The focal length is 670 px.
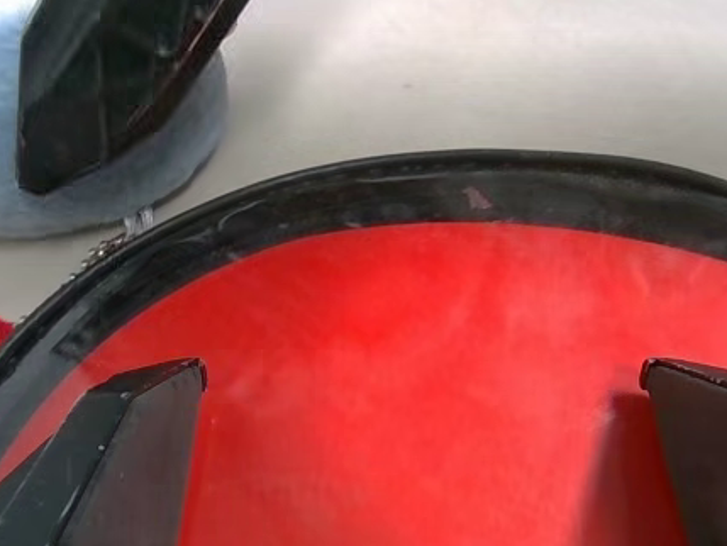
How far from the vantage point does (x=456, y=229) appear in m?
0.138

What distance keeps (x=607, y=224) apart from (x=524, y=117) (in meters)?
0.063

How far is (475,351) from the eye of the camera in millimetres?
116

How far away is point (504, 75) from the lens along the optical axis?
0.203 m

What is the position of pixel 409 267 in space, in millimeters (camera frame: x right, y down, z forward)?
(9, -1, 130)

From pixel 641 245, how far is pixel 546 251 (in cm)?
1.9

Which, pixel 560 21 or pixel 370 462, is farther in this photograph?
pixel 560 21

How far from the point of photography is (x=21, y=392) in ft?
0.350

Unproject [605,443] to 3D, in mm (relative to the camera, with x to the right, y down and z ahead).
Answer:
(39, 28, 105)

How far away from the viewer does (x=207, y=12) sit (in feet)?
0.390

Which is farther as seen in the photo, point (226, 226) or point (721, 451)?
point (226, 226)

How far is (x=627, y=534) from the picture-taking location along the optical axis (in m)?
0.095

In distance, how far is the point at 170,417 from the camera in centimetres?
9.2

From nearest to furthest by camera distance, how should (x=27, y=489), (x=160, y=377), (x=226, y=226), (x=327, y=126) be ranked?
(x=27, y=489) < (x=160, y=377) < (x=226, y=226) < (x=327, y=126)

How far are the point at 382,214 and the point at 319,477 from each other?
5.9 centimetres

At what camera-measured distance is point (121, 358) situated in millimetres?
115

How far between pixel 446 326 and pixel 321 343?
2.3 centimetres

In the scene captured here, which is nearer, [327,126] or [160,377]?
[160,377]

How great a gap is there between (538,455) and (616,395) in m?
0.019

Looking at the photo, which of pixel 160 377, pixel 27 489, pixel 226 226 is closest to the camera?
pixel 27 489

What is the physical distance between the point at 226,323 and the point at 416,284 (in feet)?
0.118

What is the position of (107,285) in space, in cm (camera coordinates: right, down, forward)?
(-4.8, 0.2, 12.5)

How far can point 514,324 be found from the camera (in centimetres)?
12.0
